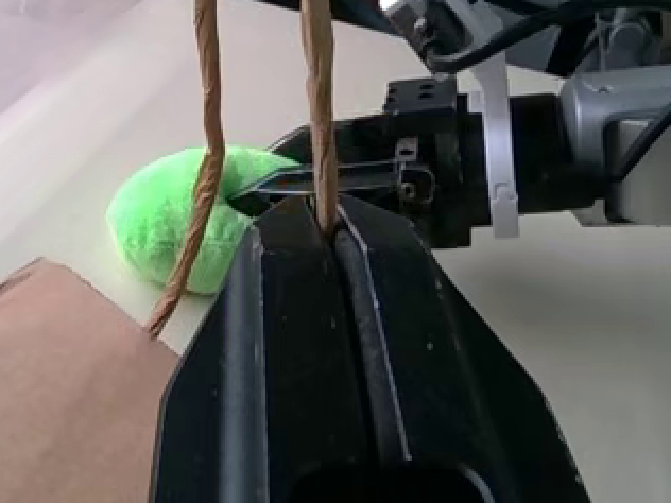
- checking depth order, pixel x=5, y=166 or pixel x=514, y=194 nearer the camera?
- Pixel x=514, y=194.
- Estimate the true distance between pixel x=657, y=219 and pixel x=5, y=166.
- 27.2 cm.
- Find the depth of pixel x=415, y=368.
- 6.7 cm.
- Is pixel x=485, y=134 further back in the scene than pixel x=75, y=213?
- No.
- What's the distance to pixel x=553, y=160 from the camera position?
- 31.0 cm.
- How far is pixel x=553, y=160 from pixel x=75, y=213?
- 19.4 cm.
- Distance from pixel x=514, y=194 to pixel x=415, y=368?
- 24.7 cm.
